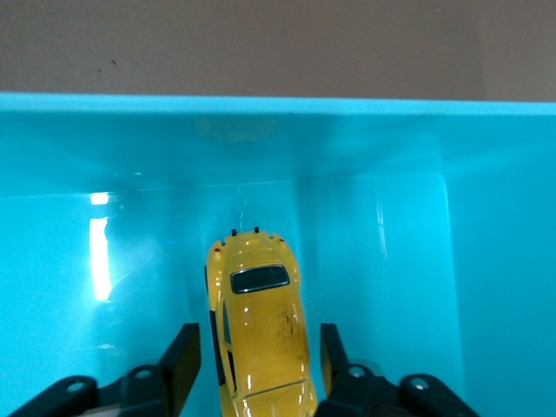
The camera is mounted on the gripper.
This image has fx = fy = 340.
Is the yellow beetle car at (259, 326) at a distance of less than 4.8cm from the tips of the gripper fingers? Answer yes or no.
yes

